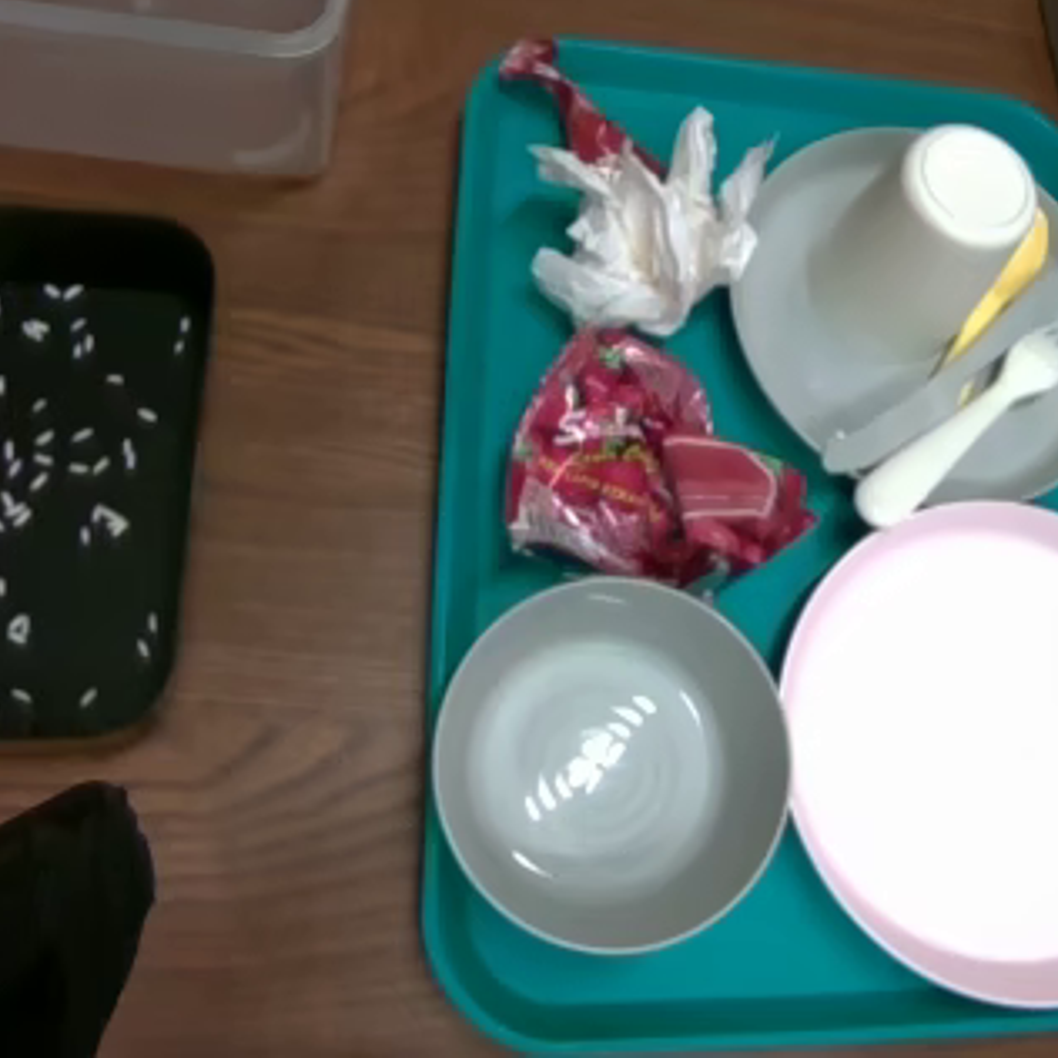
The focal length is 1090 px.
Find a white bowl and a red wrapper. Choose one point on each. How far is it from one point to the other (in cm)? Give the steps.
White bowl: pixel (611, 761), depth: about 39.3 cm
Red wrapper: pixel (647, 500), depth: about 41.3 cm
Offset across the image: about 9.4 cm
Depth offset = 41.3 - 39.3 = 2.0 cm
Straight-line distance = sqrt(offset across the image^2 + depth offset^2) = sqrt(9.4^2 + 2.0^2) = 9.6 cm
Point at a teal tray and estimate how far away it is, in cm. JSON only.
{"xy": [781, 979], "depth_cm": 38.8}
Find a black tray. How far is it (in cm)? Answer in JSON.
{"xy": [98, 590], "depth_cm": 38.2}
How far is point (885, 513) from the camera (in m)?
0.423
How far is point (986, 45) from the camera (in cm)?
56.8
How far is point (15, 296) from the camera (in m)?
0.411
